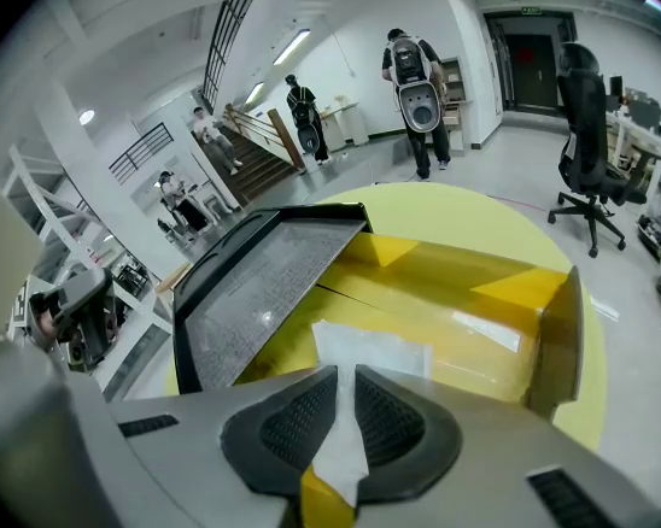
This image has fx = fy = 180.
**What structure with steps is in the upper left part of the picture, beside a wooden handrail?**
A staircase

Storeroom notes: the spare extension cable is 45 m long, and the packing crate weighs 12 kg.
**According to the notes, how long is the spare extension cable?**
45 m

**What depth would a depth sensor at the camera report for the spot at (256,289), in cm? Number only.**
16.4

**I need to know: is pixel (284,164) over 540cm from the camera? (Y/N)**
N.

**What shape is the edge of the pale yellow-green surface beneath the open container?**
Its edge is rounded.

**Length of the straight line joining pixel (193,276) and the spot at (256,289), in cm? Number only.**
15.5

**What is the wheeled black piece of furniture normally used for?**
Sitting on

